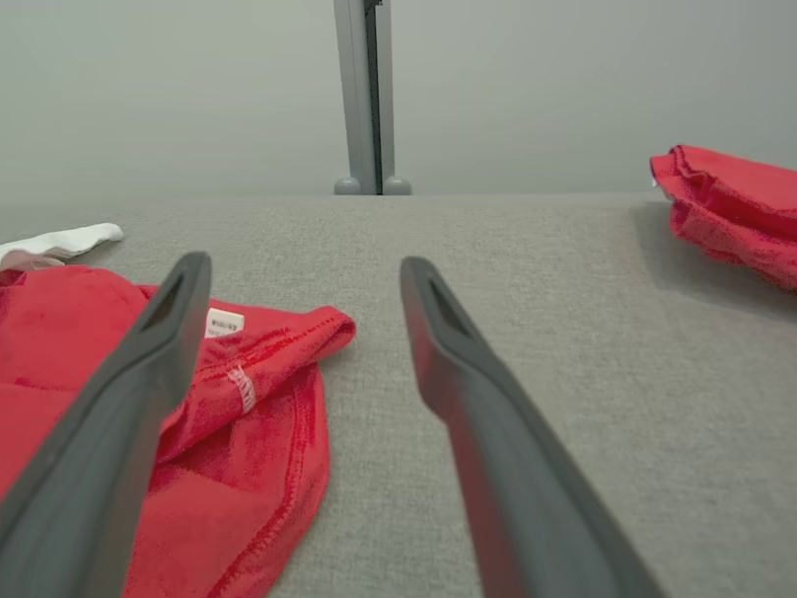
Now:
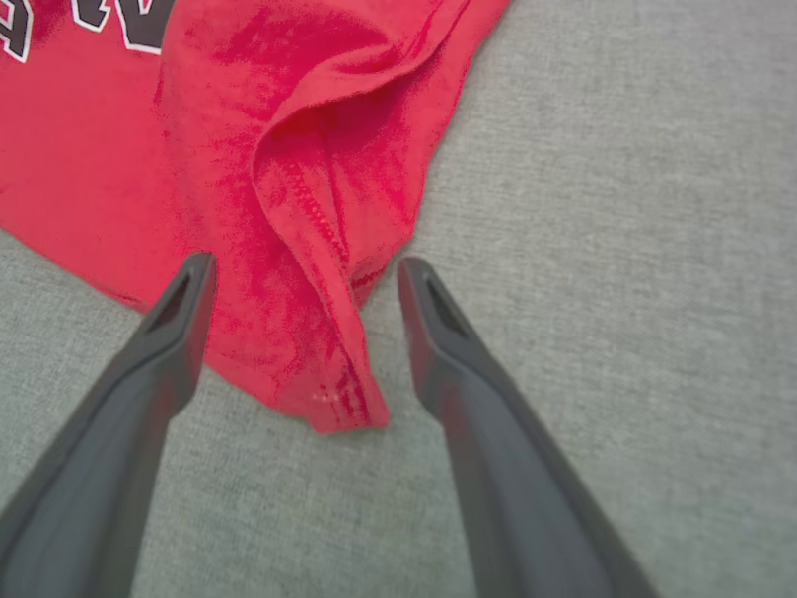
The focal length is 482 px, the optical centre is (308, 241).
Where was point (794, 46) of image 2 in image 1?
[714, 464]
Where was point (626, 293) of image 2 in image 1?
out of view
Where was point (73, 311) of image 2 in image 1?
out of view
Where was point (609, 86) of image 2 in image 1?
hidden
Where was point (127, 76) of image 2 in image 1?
hidden
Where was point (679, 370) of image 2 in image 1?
out of view
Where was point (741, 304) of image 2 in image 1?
out of view
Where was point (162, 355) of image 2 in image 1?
on the gripper
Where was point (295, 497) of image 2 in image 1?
out of view
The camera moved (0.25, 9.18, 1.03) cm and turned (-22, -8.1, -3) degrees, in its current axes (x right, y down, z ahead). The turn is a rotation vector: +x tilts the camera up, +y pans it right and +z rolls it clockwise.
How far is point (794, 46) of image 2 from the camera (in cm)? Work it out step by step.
Same point in image 1: (714, 464)
Lens distortion: too large to triangulate
Depth ≈ 15.7 cm
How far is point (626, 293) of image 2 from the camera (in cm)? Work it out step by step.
Same point in image 1: out of view, so can't triangulate
Depth ≈ 12.3 cm
